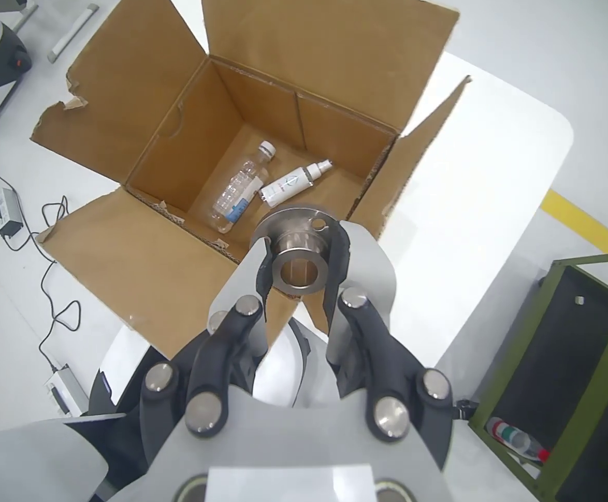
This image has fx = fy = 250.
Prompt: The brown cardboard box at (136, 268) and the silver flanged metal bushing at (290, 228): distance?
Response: 23.2 cm

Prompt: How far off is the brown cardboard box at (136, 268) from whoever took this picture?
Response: 27.3 cm

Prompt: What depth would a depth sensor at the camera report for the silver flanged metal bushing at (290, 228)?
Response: 13.1 cm

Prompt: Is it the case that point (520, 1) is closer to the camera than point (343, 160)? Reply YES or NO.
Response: NO

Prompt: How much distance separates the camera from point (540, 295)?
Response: 86.3 cm

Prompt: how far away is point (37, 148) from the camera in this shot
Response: 132.4 cm

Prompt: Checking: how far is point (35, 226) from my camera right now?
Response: 125.5 cm

